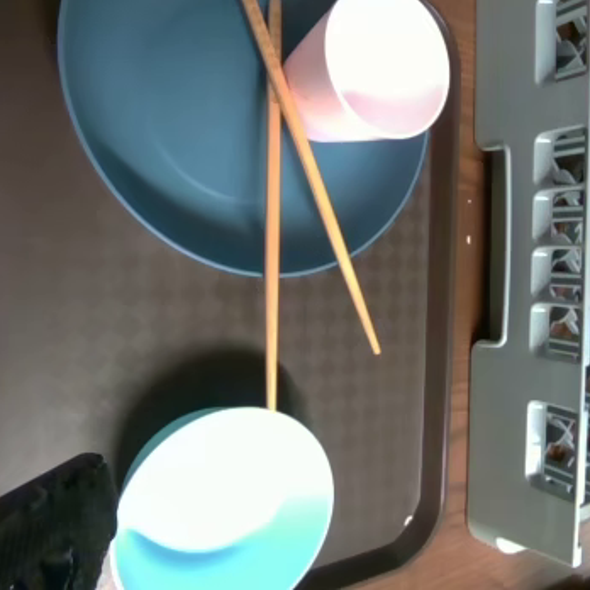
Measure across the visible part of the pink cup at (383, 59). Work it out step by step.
Real size ~ 8.8 cm
Edge pixels: (285, 65), (447, 56)
Size in the image = sqrt((447 - 285)**2 + (65 - 56)**2) = 162 px
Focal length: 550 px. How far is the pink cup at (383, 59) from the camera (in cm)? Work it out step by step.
Depth = focal length * real size / size in the image = 550 * 8.8 / 162 = 29.9 cm
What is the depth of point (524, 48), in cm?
38.8
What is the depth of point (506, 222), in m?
0.41
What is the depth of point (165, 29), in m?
0.29
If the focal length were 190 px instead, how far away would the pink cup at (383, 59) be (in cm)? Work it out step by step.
Depth = focal length * real size / size in the image = 190 * 8.8 / 162 = 10.3 cm
